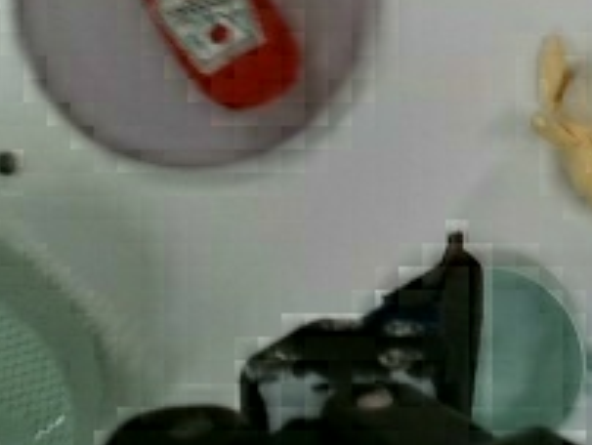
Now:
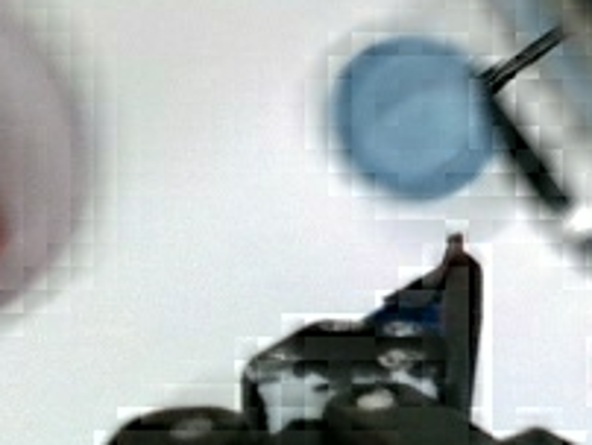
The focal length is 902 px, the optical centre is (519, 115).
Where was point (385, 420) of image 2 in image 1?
on the gripper
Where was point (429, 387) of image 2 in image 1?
on the gripper
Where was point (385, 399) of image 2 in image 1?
on the gripper
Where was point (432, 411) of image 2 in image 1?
on the gripper
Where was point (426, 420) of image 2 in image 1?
on the gripper
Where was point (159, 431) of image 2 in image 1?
on the gripper
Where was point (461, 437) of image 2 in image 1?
on the gripper
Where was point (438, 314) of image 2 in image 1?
on the gripper
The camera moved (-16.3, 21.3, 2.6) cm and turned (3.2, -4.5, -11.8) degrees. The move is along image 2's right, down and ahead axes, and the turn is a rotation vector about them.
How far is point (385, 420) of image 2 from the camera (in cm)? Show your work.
Match in image 1: it moves with the camera, so can't triangulate
Depth by eye ≈ 9.8 cm
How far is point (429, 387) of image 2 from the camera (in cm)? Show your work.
Match in image 1: it moves with the camera, so can't triangulate
Depth by eye ≈ 10.8 cm
